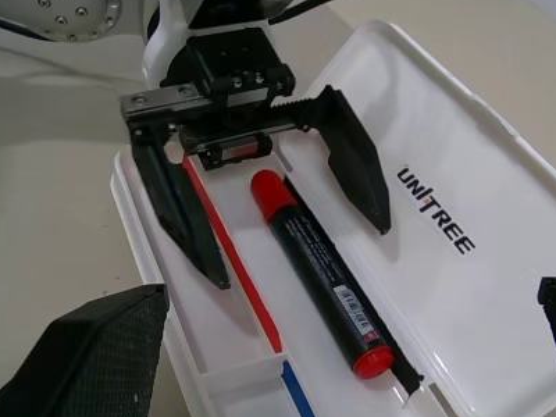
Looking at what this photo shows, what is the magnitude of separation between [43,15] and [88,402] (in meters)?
0.26

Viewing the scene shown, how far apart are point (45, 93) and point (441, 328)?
26.4 cm

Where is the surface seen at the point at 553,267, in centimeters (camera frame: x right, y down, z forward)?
(10.8, 2.3, 20.7)

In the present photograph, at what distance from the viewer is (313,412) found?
0.20 m

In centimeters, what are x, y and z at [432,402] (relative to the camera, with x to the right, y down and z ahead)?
(6.1, 7.6, 20.6)

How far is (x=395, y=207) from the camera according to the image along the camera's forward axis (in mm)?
260

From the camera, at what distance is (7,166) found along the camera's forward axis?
287 millimetres

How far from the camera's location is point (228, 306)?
0.773 feet

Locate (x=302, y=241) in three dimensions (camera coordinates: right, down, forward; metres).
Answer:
(0.011, 0.015, 0.253)

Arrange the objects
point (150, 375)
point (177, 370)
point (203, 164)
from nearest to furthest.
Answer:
point (150, 375), point (177, 370), point (203, 164)

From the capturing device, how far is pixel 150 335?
94 millimetres

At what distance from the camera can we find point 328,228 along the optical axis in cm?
27.2

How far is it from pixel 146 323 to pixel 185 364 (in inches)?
4.52

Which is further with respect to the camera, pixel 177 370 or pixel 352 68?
pixel 352 68

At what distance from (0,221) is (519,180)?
23.0 cm

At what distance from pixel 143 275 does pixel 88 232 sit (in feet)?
0.14

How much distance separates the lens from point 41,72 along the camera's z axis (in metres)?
0.35

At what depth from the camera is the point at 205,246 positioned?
0.698 ft

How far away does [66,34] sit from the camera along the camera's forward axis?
0.29 metres

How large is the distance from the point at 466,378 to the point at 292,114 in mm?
147

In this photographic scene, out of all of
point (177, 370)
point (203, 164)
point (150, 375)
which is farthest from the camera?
point (203, 164)

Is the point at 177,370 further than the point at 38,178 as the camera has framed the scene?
No
